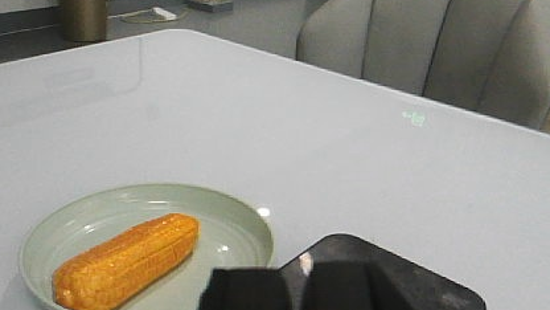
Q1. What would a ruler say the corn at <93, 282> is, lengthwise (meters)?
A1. My estimate is 0.125 meters.

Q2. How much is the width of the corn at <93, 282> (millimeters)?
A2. About 43 millimeters.

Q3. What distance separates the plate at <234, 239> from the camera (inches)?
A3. It's 22.2 inches away.

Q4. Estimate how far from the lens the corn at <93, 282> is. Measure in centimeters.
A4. It's 44.9 centimeters away.

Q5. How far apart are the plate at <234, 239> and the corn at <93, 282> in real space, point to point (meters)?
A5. It comes to 0.145 meters.

